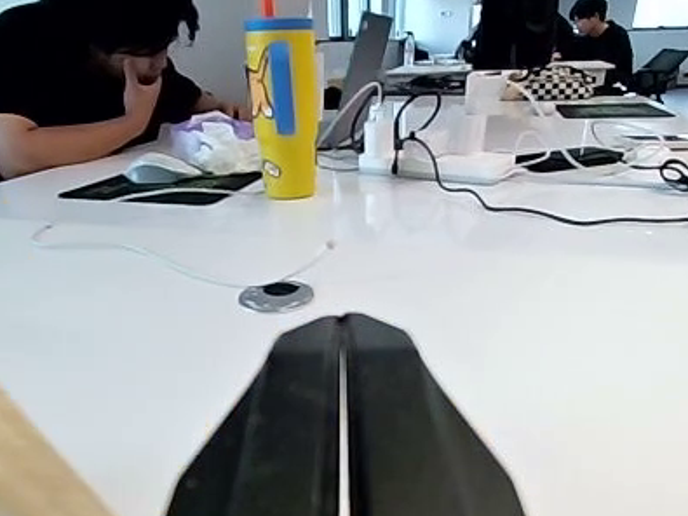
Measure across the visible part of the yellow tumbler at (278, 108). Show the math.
Actual size ≈ 7.8 cm
Endpoints: (253, 110), (317, 105)
Size in pixels = sqrt((317 - 253)^2 + (110 - 105)^2) = 64 px
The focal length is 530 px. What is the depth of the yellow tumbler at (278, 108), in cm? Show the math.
Distance = focal length * actual size / size in pixels = 530 * 7.8 / 64 = 64.6 cm
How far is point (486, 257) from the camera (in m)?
0.46
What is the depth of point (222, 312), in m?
0.38
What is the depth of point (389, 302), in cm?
38.7
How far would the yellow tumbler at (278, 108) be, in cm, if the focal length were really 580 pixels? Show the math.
Distance = focal length * actual size / size in pixels = 580 * 7.8 / 64 = 70.7 cm
